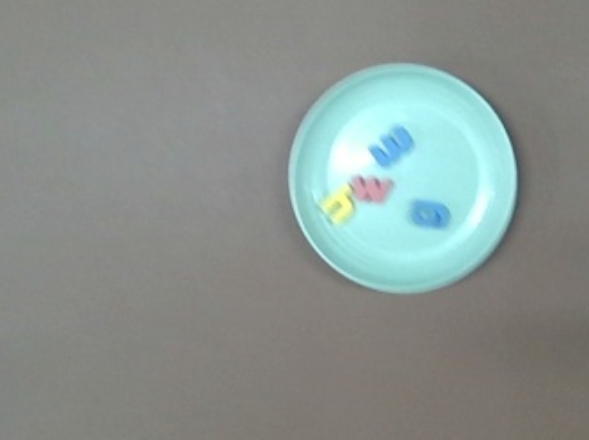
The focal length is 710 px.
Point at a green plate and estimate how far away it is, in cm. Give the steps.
Pixel: (401, 158)
Edge pixels: (403, 64), (403, 292)
Size in pixels = 292 - 64 = 228 px
Actual size ~ 20.1 cm
Depth = focal length * actual size / size in pixels = 710 * 20.1 / 228 = 62.6 cm
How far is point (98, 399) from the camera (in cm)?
68.2
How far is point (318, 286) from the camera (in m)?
0.659
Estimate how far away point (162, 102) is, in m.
0.655
